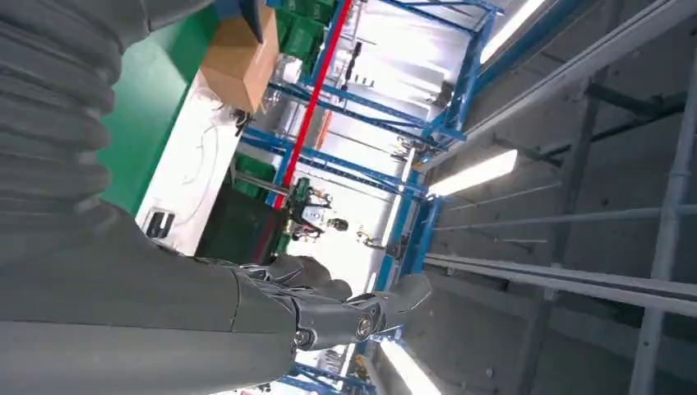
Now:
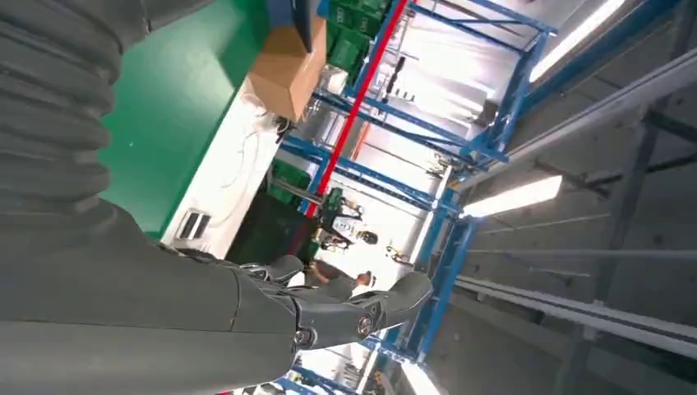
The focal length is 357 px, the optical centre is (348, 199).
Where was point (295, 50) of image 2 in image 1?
[246, 41]
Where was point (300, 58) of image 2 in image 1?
[252, 49]
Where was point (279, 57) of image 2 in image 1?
[230, 49]
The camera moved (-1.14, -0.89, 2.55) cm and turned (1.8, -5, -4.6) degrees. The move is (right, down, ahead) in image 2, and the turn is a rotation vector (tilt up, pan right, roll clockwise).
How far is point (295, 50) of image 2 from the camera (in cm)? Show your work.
In image 1: (246, 41)
Lens distortion: small
Without the rotation = (246, 41) rotated by (-1.8, 5, 4.6) degrees = (292, 51)
Parallax in x = 292 - 295 = -3 px, too small to triangulate
Estimated depth: about 83.8 cm
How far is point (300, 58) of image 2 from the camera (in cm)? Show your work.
In image 1: (252, 49)
Lens distortion: small
Without the rotation = (252, 49) rotated by (-1.8, 5, 4.6) degrees = (297, 59)
Parallax in x = 297 - 300 = -3 px, too small to triangulate
Estimated depth: about 83.3 cm
